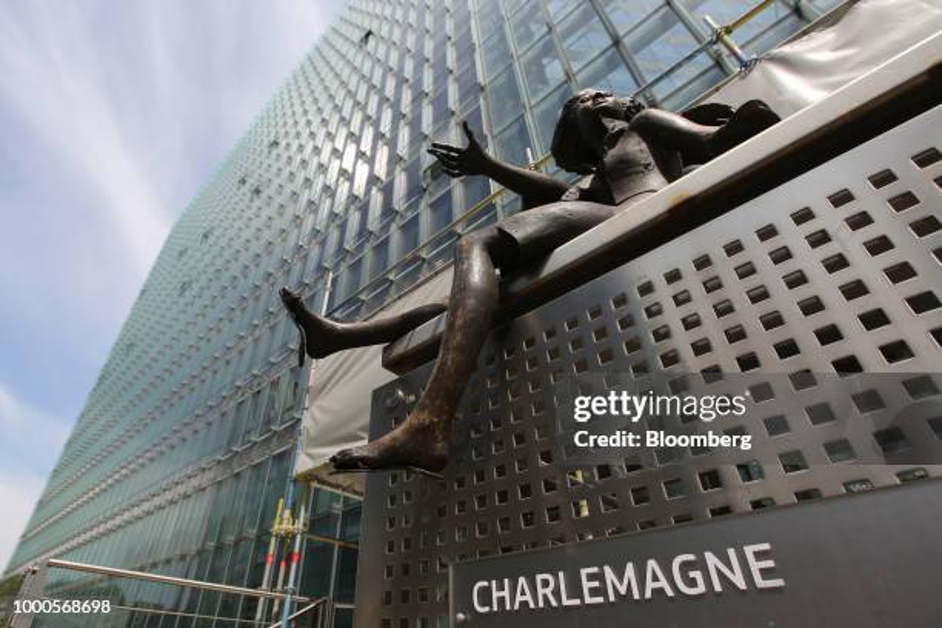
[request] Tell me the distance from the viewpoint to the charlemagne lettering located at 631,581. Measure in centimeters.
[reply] 113.6
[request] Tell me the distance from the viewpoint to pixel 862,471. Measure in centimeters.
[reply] 104.5
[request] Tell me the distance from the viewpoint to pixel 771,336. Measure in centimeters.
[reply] 126.3
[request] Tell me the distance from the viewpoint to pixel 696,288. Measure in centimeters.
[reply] 142.2
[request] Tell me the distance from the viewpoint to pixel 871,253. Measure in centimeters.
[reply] 121.8
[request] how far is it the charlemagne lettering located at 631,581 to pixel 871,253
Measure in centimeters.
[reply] 85.2
